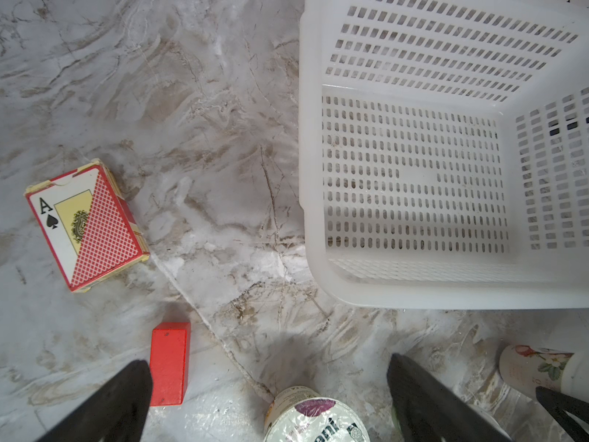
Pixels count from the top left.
<question>From the camera's viewpoint, is the red-and-white cardboard card box at x=85, y=225 closer in than point x=84, y=55?</question>
<answer>yes</answer>
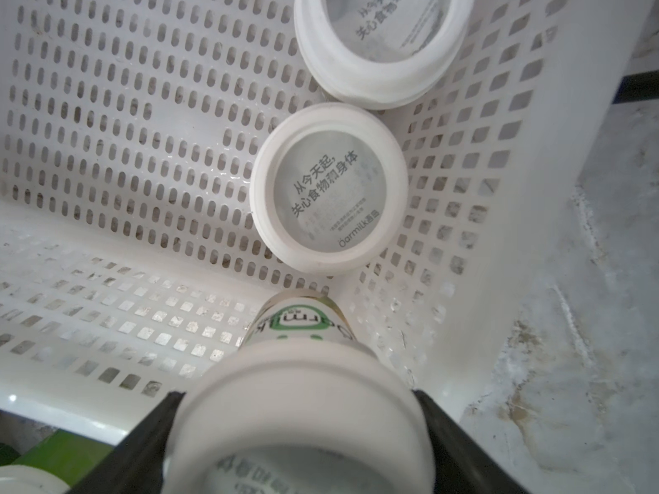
<question>From the camera's viewpoint, is point x=1, y=455 closer in than point x=148, y=310?</question>
<answer>no</answer>
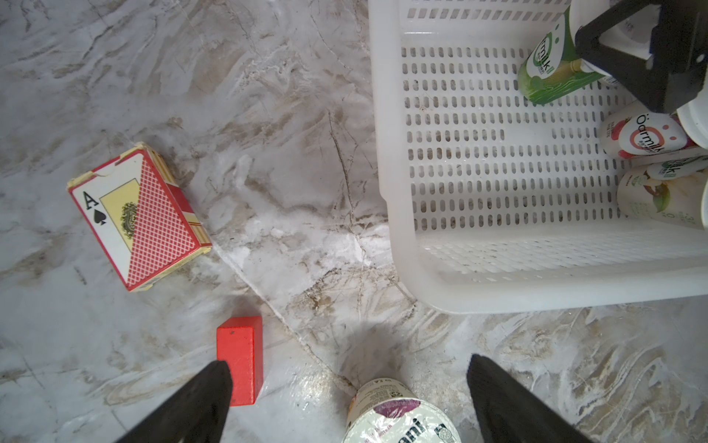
<question>From the camera's viewpoint, is the green-sided yogurt cup at x=551, y=57 closer in than point x=614, y=161?</question>
<answer>yes</answer>
